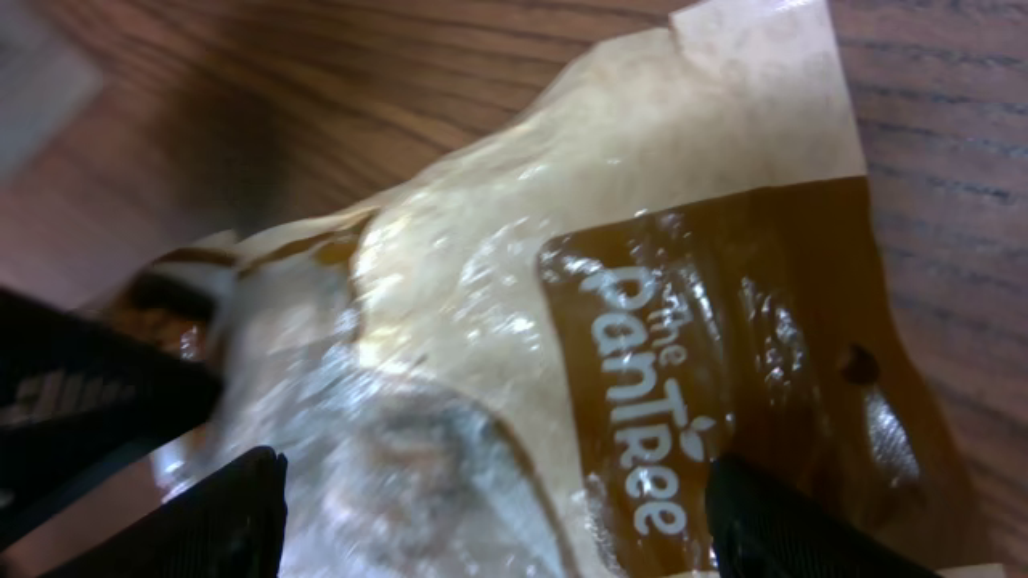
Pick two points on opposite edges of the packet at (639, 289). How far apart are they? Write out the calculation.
Actual size ≈ 16.4 cm
Endpoints: (228, 303), (883, 282)
Apparent size = sqrt((883 - 228)^2 + (303 - 282)^2) = 655 px
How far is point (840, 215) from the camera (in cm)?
9.9
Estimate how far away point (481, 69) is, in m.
0.14
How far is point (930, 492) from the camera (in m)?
0.10
